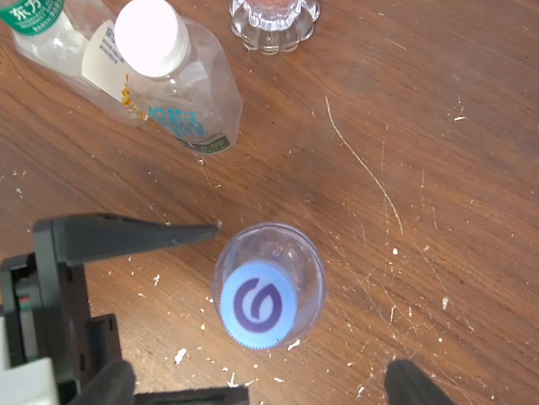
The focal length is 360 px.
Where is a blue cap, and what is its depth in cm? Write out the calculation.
Position in the image: (260, 296)
Endpoints: (220, 298), (296, 310)
Size in pixels = sqrt((296 - 220)^2 + (310 - 298)^2) = 77 px
Physical size: about 3.2 cm
Depth = focal length * physical size / size in pixels = 360 * 3.2 / 77 = 15.0 cm
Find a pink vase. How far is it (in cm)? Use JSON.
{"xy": [275, 7], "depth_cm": 32.8}
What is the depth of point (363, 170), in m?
0.35
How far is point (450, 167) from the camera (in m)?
0.35
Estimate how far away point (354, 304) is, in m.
0.33
